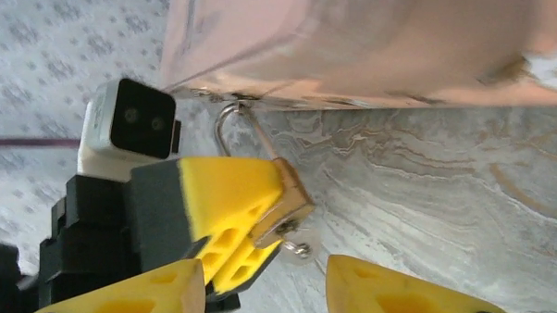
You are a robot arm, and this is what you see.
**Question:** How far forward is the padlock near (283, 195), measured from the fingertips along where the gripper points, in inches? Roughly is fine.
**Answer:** 2

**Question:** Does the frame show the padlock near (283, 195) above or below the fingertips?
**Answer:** above

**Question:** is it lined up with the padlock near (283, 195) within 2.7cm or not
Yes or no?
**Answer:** yes

